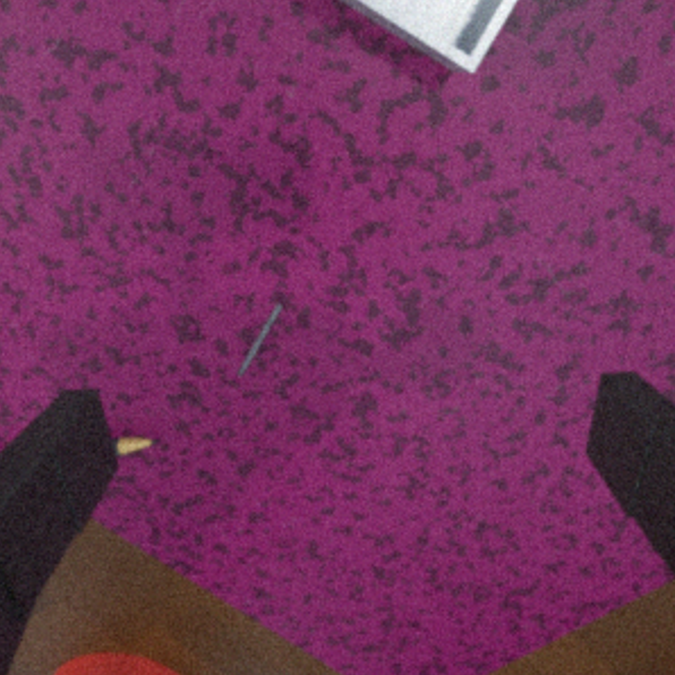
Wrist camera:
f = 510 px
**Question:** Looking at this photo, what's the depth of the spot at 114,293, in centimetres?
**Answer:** approx. 20.3 centimetres

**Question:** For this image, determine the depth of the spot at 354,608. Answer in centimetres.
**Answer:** approx. 29.0 centimetres

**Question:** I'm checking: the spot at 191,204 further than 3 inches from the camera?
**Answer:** yes

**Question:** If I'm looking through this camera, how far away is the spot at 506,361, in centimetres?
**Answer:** approx. 21.3 centimetres

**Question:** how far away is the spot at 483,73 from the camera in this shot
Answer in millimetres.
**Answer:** approx. 163 millimetres

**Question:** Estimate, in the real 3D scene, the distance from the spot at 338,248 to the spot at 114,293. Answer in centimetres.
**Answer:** approx. 9.1 centimetres

